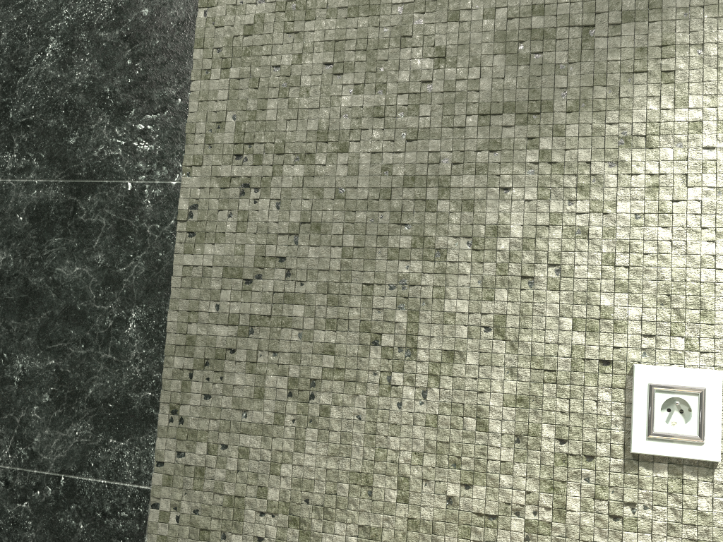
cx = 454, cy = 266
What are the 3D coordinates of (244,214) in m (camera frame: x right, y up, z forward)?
(-0.37, 0.09, 1.10)

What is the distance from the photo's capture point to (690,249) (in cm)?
92

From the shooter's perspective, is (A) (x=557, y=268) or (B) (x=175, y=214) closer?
(A) (x=557, y=268)

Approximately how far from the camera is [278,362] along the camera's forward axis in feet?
3.45

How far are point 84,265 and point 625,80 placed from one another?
103 cm

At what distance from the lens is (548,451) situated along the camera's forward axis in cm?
94

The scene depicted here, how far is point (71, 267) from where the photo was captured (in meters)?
1.17

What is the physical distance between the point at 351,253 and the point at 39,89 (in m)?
0.76

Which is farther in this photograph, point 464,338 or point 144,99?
point 144,99

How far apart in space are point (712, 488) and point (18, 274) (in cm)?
129

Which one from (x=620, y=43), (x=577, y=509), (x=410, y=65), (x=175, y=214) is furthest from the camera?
(x=175, y=214)

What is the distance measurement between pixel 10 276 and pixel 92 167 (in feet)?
0.89

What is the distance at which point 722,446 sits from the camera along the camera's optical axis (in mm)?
882

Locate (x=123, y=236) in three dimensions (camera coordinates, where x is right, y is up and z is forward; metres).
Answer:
(-0.62, 0.06, 1.15)

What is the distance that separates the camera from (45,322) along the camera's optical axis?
117 cm

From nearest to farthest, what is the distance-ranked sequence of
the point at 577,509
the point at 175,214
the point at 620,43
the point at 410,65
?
the point at 577,509
the point at 620,43
the point at 410,65
the point at 175,214

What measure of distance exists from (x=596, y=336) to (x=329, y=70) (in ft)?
2.12

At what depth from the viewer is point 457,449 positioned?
968 mm

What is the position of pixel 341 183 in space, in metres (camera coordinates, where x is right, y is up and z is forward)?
(-0.19, 0.14, 1.06)

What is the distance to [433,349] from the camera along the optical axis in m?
0.99

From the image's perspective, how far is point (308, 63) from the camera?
1101 millimetres

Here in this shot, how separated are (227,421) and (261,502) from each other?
147 mm

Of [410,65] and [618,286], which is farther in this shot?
[410,65]
